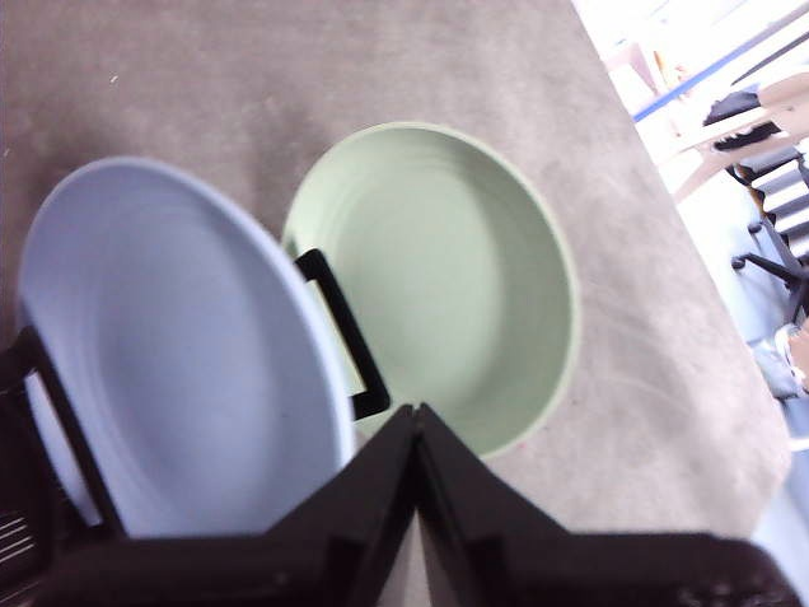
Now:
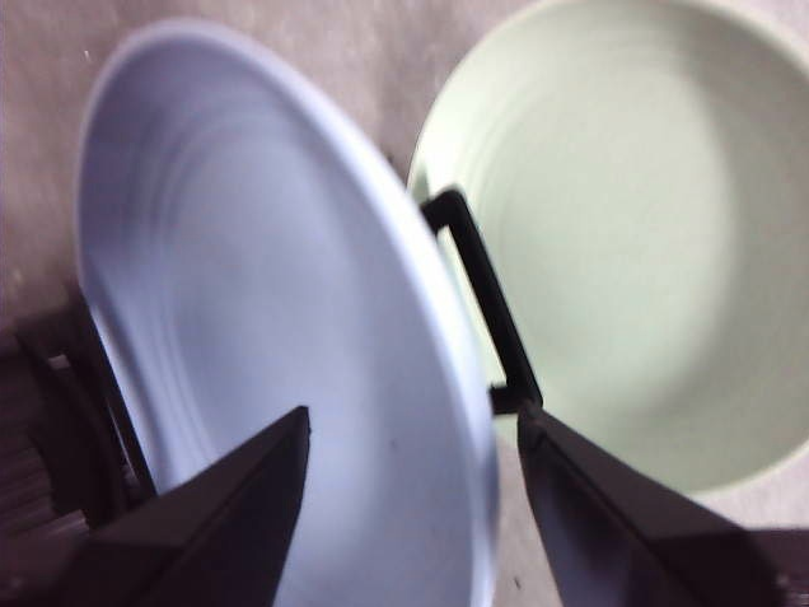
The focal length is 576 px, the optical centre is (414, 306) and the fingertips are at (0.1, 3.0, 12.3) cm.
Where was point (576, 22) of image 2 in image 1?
[391, 142]
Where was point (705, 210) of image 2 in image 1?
[483, 263]
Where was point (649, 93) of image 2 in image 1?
[442, 188]
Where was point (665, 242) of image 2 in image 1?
[462, 283]
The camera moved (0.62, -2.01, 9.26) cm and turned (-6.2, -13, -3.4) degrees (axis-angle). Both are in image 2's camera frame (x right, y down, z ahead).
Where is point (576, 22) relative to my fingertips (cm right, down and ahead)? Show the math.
Match in image 1: (391, 142)
Lens distortion: small
Corrected for the turn = (391, 142) rotated by (6.2, 13, 3.4) degrees = (537, 71)
Parallax in y = 71 − 22 = 49 px
Pixels from centre = 71 − 306 = -235 px
Depth = (focal length × move down − pixels from centre × move ahead) ÷ parallax = (576 × (-2.01) − (-235) × 9.26) ÷ 49 = (-1157.76 − (-2176.1)) ÷ 49 = 1018.34 ÷ 49 = 20.8 cm
Right of the camera = (x − centre x) × depth ÷ focal length = (576 − 414) × 20.8 ÷ 576 = 5.8 cm
Down from the camera = (y − centre y) × depth ÷ focal length = (22 − 306) × 20.8 ÷ 576 = -10.3 cm
From the fingertips = (right, down, depth) − fingertips = (5.8, -10.3, 20.8) − (0.1, 3.0, 12.3) = (5.7, -13.3, 8.5) cm
Between the fingers? no
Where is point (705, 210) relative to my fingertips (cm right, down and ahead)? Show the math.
Match in image 1: (483, 263)
Lens distortion: small
Corrected for the turn = (483, 263) rotated by (6.2, 13, 3.4) degrees = (628, 204)
Parallax in x = 628 − 705 = -77 px
Pixels from centre = 628 − 414 = 214 px
Depth = (focal length × move right − pixels from centre × move ahead) ÷ parallax = (576 × 0.62 − 214 × 9.26) ÷ (-77) = (357.12 − 1981.64) ÷ (-77) = -1624.52 ÷ (-77) = 21.1 cm
Right of the camera = (x − centre x) × depth ÷ focal length = (705 − 414) × 21.1 ÷ 576 = 10.7 cm
Down from the camera = (y − centre y) × depth ÷ focal length = (210 − 306) × 21.1 ÷ 576 = -3.5 cm
From the fingertips = (right, down, depth) − fingertips = (10.7, -3.5, 21.1) − (0.1, 3.0, 12.3) = (10.6, -6.5, 8.8) cm
Between the fingers? no
